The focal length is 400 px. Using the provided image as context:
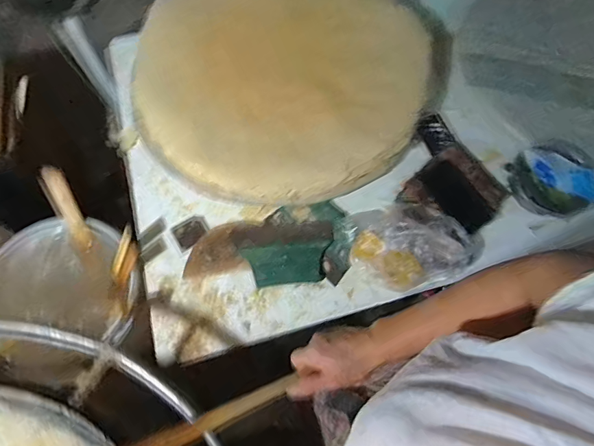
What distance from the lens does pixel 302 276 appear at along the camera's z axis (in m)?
0.773

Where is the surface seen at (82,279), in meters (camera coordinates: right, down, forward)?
(-0.428, 0.113, 0.793)

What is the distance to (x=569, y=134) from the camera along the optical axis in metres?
0.890

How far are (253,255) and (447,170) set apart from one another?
45.3cm

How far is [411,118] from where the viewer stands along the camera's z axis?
0.803 m

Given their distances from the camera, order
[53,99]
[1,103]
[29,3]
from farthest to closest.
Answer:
[53,99] → [1,103] → [29,3]

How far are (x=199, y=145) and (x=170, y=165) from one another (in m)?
0.107

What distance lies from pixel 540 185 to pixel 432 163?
224 mm

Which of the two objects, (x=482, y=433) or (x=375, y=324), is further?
(x=375, y=324)

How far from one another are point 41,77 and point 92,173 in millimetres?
353

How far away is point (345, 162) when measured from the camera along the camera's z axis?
0.773m

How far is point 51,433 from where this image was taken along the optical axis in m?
0.507

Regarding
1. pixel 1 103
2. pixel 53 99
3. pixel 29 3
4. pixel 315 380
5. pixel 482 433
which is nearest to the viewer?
pixel 482 433

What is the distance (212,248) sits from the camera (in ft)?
2.575

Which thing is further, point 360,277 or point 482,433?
point 360,277

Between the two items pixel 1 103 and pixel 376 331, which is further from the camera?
pixel 1 103

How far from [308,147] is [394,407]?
569 millimetres

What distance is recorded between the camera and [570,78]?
92.3 cm

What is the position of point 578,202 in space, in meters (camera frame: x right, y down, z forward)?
(0.554, -0.041, 0.782)

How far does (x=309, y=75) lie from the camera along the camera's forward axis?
0.832 meters

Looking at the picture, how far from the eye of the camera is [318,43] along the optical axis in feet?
2.828

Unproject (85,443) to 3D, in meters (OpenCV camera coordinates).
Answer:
(-0.269, 0.280, 0.505)

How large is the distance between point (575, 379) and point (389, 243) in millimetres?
527
